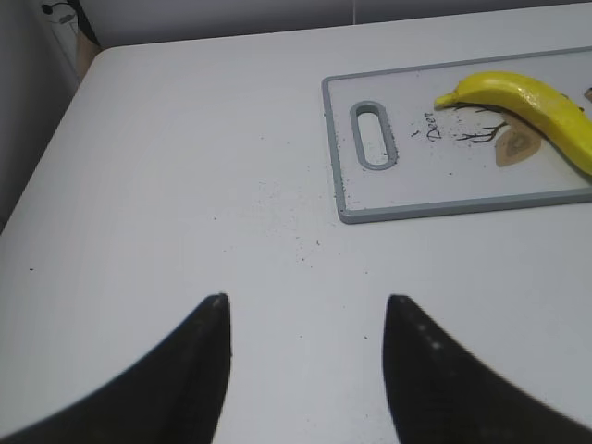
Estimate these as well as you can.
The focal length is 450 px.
Using the gripper's own axes, the move from the fingertips to the banana is 9.0 inches to the right, 0.6 inches up and 14.6 inches forward.
